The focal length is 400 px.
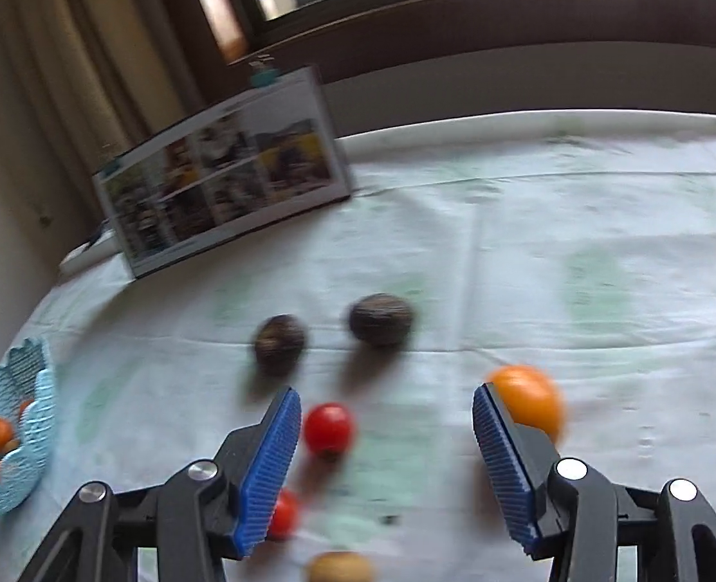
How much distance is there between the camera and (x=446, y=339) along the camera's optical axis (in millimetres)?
217

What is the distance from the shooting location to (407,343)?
0.740 ft

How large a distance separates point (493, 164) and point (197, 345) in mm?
306

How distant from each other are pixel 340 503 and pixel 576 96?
0.68 m

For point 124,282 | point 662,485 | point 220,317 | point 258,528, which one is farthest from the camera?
point 124,282

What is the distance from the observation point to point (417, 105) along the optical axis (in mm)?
654

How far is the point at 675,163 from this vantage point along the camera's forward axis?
0.857 feet

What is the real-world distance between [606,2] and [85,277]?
961 millimetres

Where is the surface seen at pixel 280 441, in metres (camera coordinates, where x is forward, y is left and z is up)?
(0.099, 0.021, -0.040)

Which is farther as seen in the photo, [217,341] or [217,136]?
[217,136]

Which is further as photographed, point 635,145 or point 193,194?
point 193,194

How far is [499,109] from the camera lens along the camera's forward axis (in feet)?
1.99

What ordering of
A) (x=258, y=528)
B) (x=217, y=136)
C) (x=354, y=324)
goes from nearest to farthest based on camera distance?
(x=258, y=528)
(x=354, y=324)
(x=217, y=136)

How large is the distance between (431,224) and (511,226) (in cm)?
6.4

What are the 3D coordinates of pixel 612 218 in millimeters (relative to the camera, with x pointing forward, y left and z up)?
(239, -182, 53)

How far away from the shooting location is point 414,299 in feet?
0.82

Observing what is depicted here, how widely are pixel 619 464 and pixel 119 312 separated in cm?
46.3

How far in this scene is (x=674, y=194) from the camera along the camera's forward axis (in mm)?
233

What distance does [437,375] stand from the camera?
0.662 ft

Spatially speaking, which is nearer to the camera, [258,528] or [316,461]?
[258,528]

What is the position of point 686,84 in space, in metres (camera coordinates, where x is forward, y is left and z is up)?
(0.433, -0.557, 0.362)

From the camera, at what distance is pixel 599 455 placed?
0.14 meters

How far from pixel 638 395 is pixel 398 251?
19.5 centimetres
